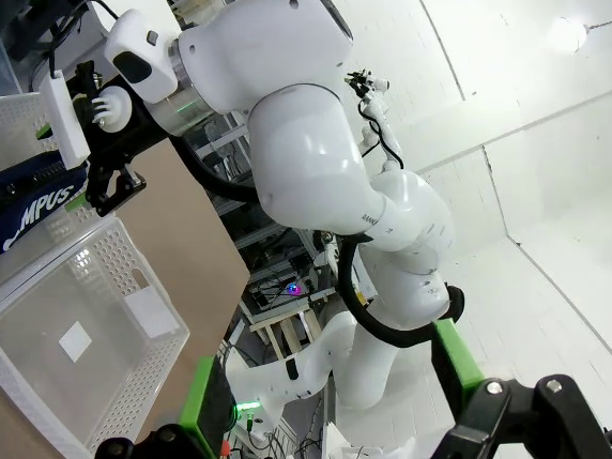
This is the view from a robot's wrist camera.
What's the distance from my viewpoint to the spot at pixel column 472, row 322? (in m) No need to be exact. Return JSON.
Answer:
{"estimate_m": 2.6}
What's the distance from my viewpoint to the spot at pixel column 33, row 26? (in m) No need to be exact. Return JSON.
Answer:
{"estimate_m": 1.3}
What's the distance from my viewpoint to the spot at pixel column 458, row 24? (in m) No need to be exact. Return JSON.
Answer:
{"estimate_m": 2.9}
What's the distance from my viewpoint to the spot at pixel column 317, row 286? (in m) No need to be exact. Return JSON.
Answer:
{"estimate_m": 2.7}
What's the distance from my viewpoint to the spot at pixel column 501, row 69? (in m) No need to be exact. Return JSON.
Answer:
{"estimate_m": 3.0}
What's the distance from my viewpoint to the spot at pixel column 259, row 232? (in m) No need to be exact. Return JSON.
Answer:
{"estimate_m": 2.6}
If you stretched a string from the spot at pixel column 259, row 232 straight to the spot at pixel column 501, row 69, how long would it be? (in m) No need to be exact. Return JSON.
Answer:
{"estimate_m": 2.6}
